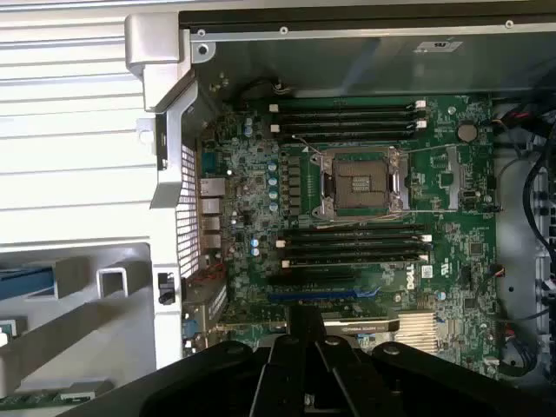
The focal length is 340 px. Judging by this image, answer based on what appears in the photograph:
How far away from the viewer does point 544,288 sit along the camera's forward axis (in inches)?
14.02

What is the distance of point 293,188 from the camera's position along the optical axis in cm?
35.4

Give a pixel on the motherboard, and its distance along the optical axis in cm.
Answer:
(452, 261), 36.1 cm

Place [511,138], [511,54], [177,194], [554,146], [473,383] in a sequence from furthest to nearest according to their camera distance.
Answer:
1. [511,138]
2. [554,146]
3. [511,54]
4. [177,194]
5. [473,383]

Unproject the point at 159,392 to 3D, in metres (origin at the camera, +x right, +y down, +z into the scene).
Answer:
(-0.028, 0.043, 0.081)

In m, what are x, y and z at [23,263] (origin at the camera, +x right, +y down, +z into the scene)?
(-0.281, 0.057, 0.374)

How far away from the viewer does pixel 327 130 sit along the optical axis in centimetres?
35.6

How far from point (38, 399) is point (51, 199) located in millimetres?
214

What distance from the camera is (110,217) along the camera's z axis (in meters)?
0.376

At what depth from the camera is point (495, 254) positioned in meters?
0.360

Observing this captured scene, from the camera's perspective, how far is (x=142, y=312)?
0.377m

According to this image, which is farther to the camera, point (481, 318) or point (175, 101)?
point (481, 318)

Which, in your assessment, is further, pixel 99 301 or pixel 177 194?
pixel 99 301

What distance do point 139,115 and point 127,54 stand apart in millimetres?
171

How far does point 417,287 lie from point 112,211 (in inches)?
13.43

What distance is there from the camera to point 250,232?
35.9 cm

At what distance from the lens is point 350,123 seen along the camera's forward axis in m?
0.355

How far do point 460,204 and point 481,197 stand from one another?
23 millimetres
